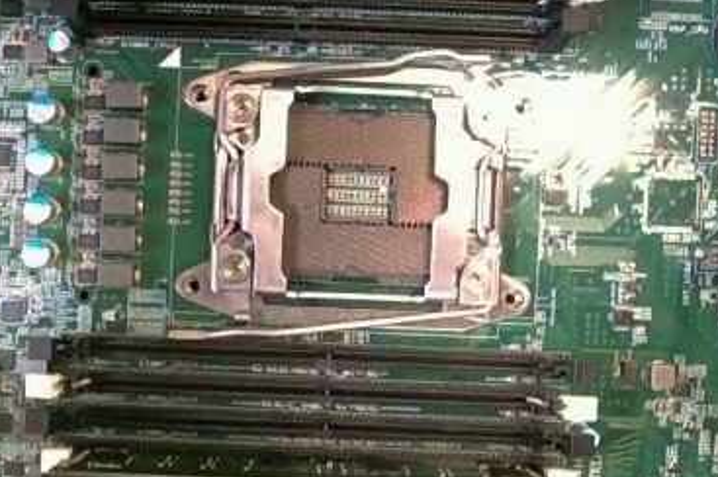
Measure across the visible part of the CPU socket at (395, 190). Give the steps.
True span ≈ 8.1 cm
Edges: (216, 190), (501, 190)
Apparent span = 501 − 216 = 285 px
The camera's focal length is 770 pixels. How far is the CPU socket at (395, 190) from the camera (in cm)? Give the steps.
Distance from the camera = focal length × true span ÷ apparent span = 770 × 8.1 ÷ 285 = 21.9 cm
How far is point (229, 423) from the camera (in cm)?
22.4
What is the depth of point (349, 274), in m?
0.223
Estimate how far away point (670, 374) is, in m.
0.222
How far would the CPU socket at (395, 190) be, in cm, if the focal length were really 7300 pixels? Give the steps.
Distance from the camera = focal length × true span ÷ apparent span = 7300 × 8.1 ÷ 285 = 207.5 cm
